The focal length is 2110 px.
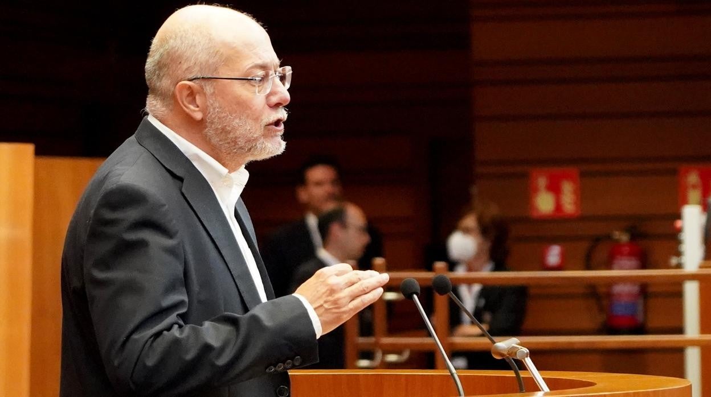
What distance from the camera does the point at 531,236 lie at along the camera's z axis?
15.1 m

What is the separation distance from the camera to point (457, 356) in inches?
400

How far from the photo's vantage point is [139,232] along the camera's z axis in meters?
3.58

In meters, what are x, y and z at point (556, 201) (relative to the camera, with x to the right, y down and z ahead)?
(1.42, 0.02, 14.91)

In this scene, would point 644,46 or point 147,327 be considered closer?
point 147,327

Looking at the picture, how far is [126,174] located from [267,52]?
557 mm

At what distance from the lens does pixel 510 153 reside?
15094 millimetres

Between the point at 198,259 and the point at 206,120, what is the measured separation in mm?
397

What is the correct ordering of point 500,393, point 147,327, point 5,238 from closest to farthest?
point 147,327 < point 500,393 < point 5,238

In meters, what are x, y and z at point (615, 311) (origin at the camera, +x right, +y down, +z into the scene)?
(1.78, 0.78, 14.45)

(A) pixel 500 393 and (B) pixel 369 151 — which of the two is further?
(B) pixel 369 151

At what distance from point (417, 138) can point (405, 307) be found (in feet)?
4.61

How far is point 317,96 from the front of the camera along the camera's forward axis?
17.2 meters

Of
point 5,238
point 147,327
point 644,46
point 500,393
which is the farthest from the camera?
point 644,46

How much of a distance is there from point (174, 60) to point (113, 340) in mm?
798

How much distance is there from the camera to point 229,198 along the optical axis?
4223mm

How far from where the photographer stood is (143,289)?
3.50 metres

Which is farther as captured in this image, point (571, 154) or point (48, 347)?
point (571, 154)

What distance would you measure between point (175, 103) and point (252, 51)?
0.60ft

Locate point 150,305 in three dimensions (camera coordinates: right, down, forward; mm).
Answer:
(-339, 176, 3486)

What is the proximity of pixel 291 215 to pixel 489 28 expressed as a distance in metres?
3.08

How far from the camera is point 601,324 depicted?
14.8 m

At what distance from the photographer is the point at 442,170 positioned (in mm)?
17469
